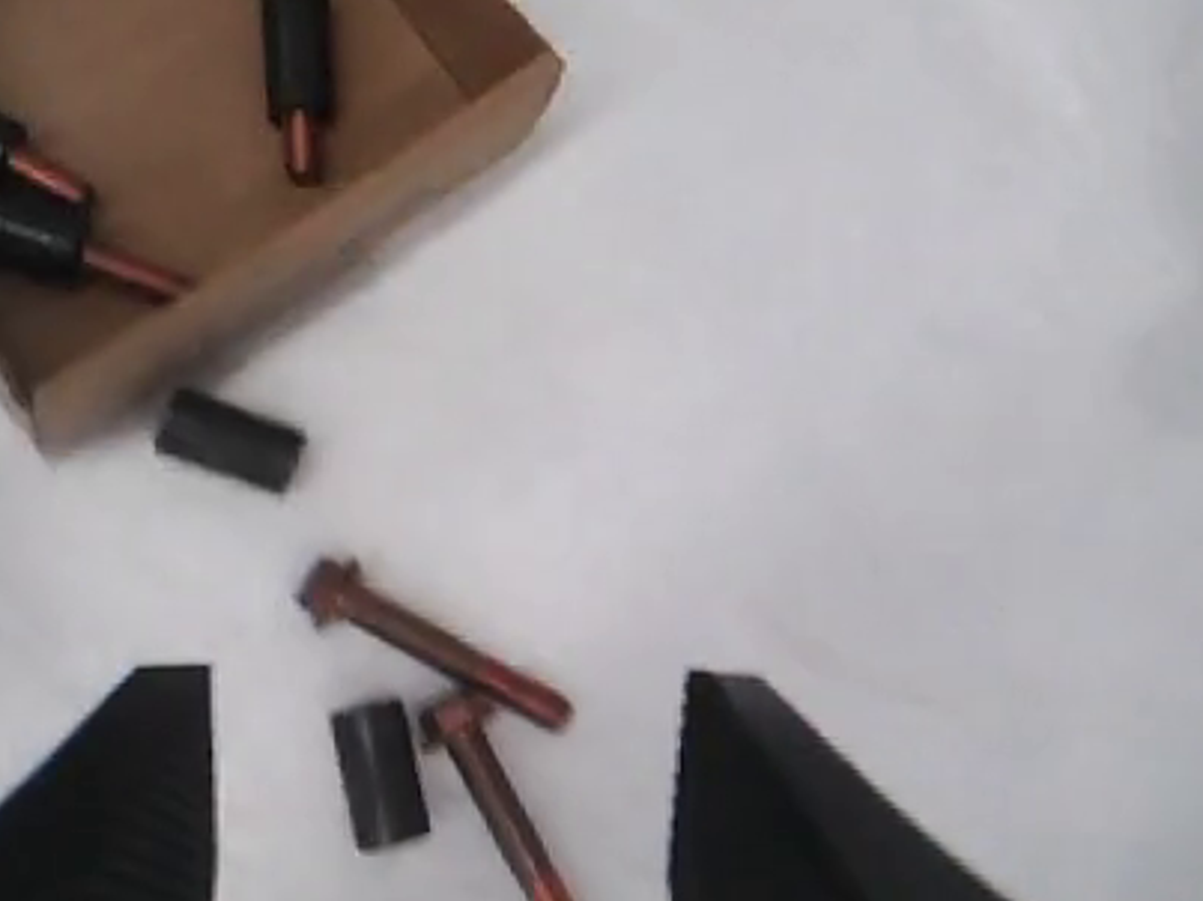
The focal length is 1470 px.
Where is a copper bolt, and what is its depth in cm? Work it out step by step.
Location: (335, 598)
Endpoints: (305, 579), (566, 698)
Size in pixels = √((566 - 305)² + (698 - 579)²) = 287 px
Real size ≈ 7.0 cm
Distance = focal length × real size / size in pixels = 1470 × 7.0 / 287 = 35.9 cm
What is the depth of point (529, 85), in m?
0.34
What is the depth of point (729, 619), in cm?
37.4
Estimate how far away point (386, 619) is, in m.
0.34
